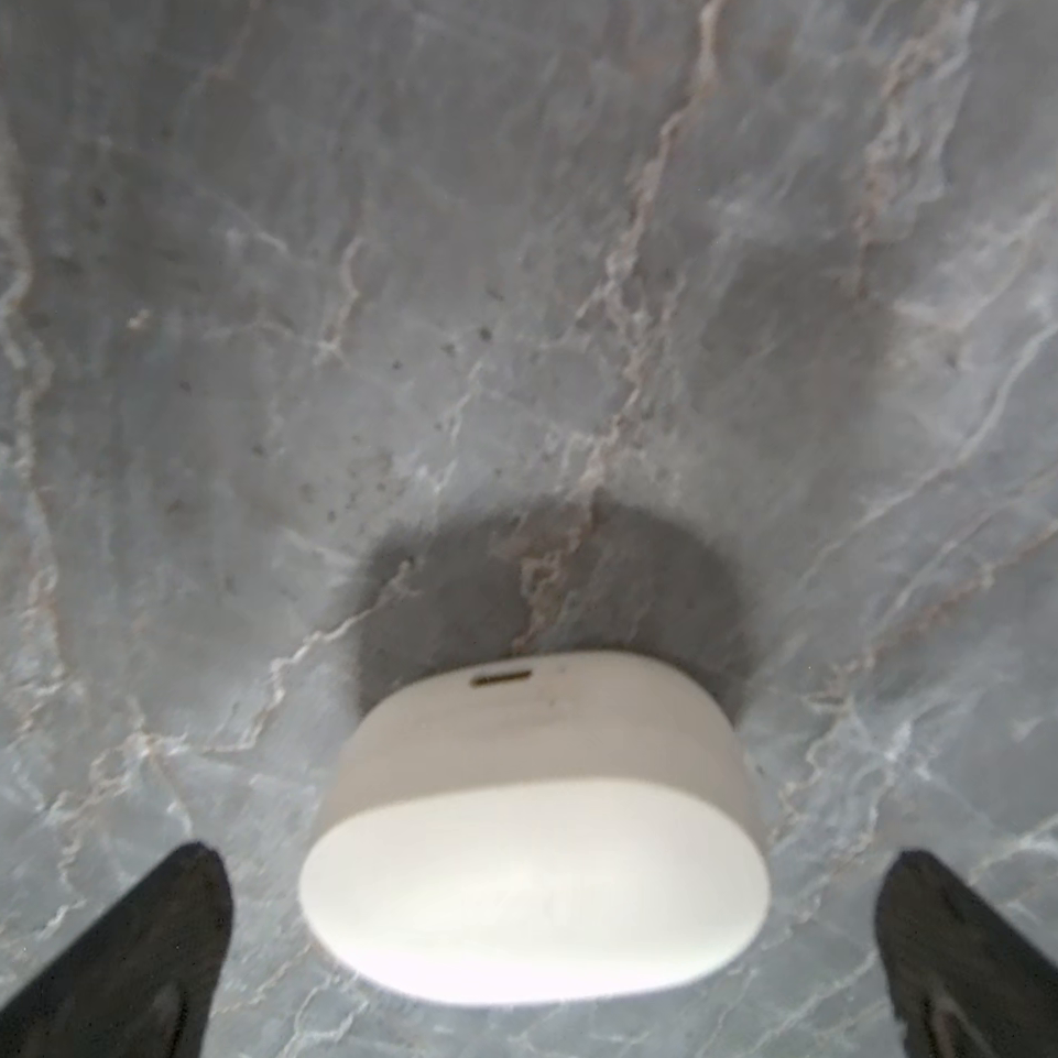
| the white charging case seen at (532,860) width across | 5 cm |
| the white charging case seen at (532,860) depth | 9 cm |
